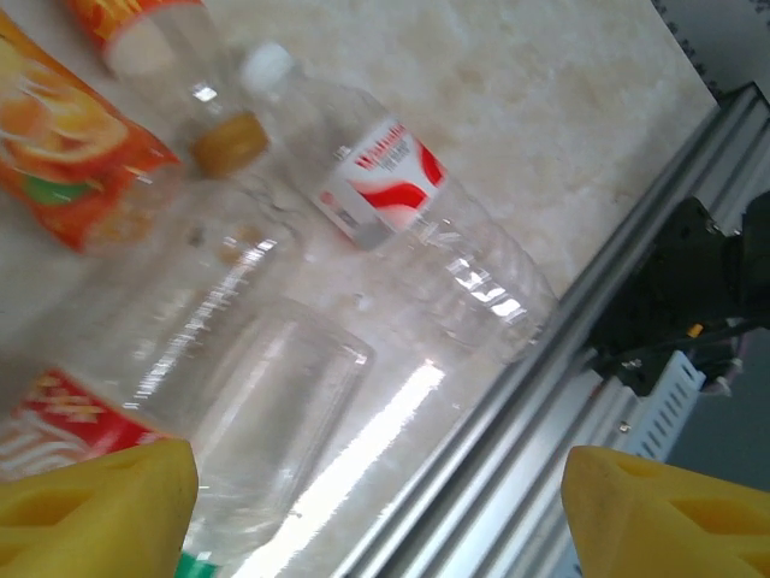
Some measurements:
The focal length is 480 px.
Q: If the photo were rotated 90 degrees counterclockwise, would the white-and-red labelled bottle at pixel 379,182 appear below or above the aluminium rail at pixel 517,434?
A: Below.
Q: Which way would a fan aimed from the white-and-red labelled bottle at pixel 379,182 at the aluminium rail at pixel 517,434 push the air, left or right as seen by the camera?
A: Right.
